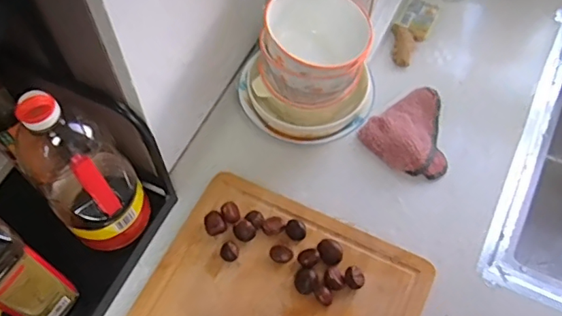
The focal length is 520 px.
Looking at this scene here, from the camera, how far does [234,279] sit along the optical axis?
604mm

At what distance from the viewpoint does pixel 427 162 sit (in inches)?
27.01

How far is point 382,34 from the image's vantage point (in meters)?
0.81

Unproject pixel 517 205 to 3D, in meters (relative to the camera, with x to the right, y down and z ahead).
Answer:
(0.296, 0.063, 0.675)

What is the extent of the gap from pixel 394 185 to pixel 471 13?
1.314ft

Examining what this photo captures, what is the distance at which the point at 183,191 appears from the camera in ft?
2.30

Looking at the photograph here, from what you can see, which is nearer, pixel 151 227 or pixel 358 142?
pixel 151 227

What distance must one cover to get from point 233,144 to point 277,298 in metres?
0.23

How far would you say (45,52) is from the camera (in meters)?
0.50

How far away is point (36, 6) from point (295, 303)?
40.3 cm

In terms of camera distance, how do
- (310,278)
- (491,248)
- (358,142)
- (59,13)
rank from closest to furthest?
1. (59,13)
2. (310,278)
3. (491,248)
4. (358,142)

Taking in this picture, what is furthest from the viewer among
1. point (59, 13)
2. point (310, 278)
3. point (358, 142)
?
point (358, 142)

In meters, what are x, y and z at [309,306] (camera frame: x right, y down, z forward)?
(0.031, 0.171, 0.581)

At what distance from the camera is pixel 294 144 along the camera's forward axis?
701 mm

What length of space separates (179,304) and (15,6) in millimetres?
355

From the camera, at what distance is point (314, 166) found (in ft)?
2.30

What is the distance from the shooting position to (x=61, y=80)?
52.8cm

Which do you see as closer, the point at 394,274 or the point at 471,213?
the point at 394,274

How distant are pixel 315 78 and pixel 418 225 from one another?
0.764 ft

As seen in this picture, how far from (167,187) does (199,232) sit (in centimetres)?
7.0

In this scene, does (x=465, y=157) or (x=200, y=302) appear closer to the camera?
(x=200, y=302)

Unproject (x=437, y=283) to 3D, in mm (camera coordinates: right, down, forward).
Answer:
(183, 149, 613)

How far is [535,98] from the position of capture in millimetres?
776
